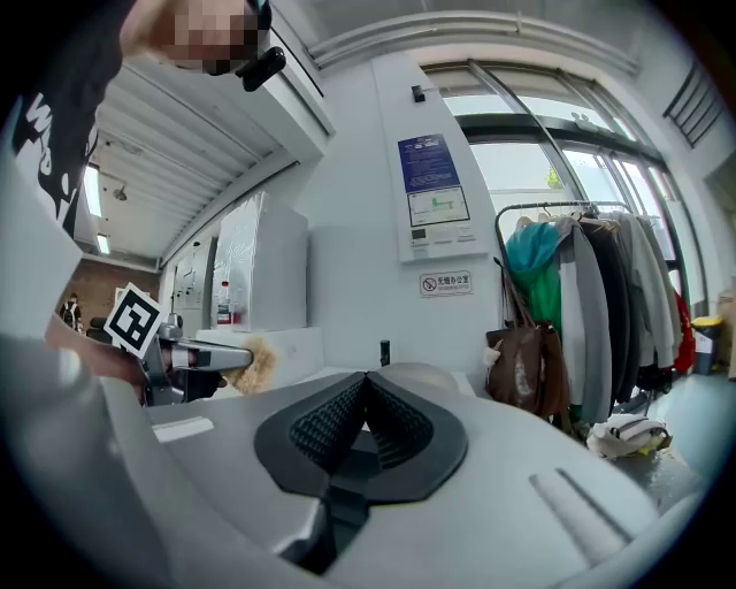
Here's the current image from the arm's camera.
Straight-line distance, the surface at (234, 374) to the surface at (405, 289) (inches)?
30.4 in
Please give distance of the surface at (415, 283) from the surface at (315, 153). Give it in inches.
51.8 in
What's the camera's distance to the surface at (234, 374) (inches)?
7.5 in
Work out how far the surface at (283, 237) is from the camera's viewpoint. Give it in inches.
33.2 in
